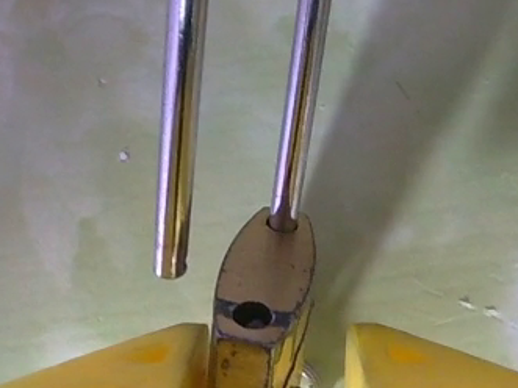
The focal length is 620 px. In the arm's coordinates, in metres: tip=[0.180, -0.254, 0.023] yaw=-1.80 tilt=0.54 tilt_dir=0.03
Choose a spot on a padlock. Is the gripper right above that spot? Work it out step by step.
Padlock: pixel (262, 360)
Going straight down, the gripper lands at: (276, 316)
Gap right in the picture ≈ 0.000 m
Gap up in the picture ≈ 0.000 m
Picture right, in the arm's axes = (cos(yaw), sin(yaw)) = (cos(-1.80), sin(-1.80)) = (-0.227, -0.974)
Picture up, in the arm's axes = (-sin(yaw), cos(yaw)) = (0.974, -0.227)
Move = gap right × picture right + gap up × picture up = 0.000 × (-0.227, -0.974) + 0.000 × (0.974, -0.227) = (0.000, 0.000) m
New position = tip + move = (0.180, -0.254) + (0.000, 0.000) = (0.180, -0.254) m
Distance to move = √(0.000² + 0.000²) = 0.000 m
Lined up (within 0.02 m)? 0.000 < 0.02, so yes
